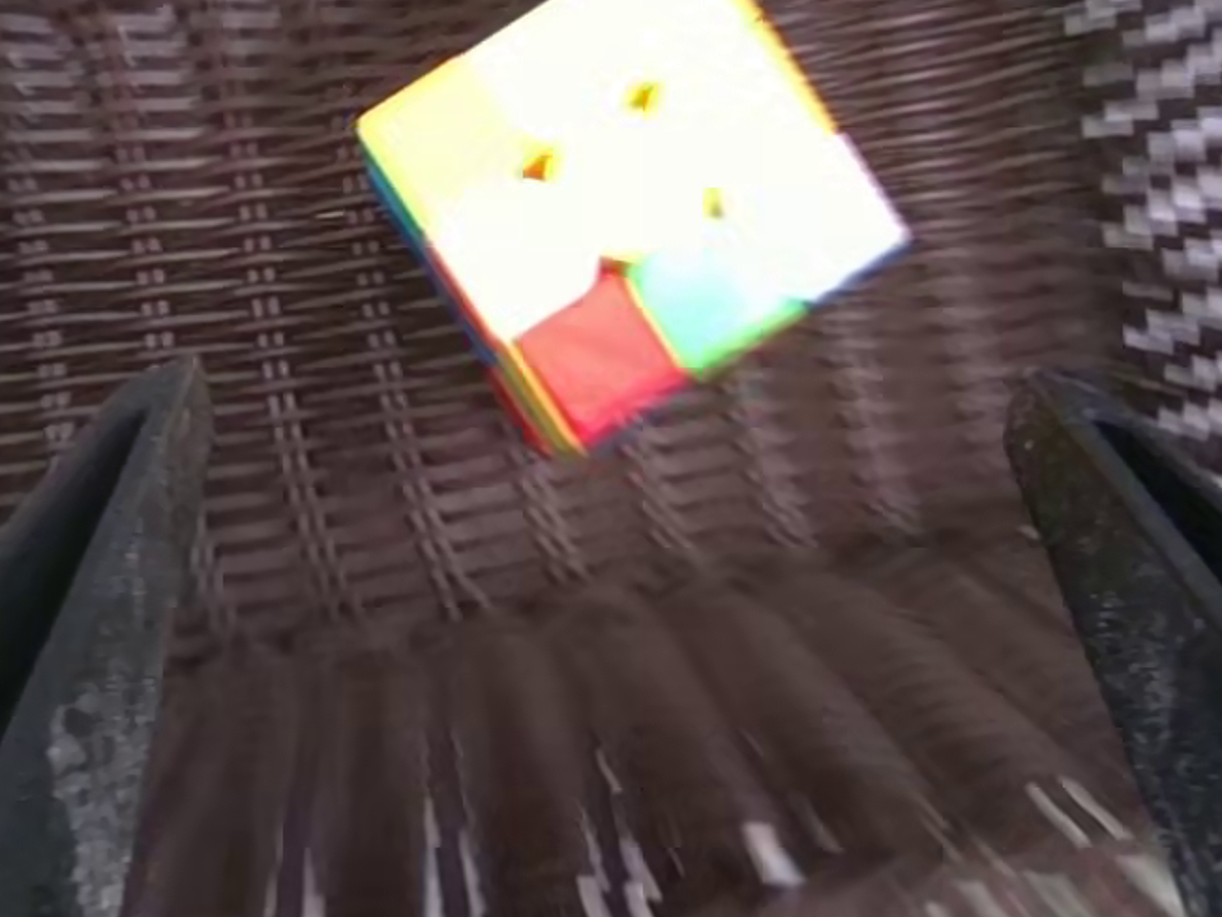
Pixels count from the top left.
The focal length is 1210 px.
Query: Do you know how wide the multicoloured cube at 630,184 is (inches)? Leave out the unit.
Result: 2.5
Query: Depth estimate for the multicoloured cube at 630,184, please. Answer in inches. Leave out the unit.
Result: 7.1
